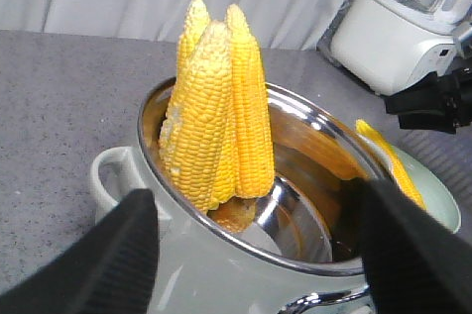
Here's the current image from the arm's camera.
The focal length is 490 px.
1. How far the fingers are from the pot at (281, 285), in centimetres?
21.8 centimetres, roughly.
